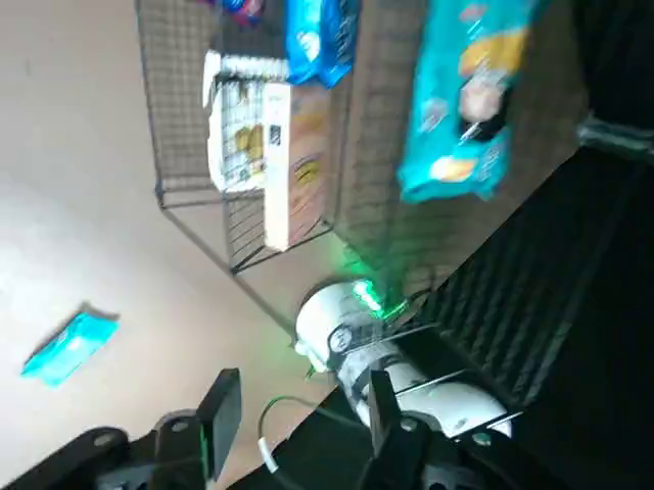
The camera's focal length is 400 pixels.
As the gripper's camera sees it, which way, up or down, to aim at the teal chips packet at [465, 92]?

up

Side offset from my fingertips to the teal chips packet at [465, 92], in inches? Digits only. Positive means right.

2.8

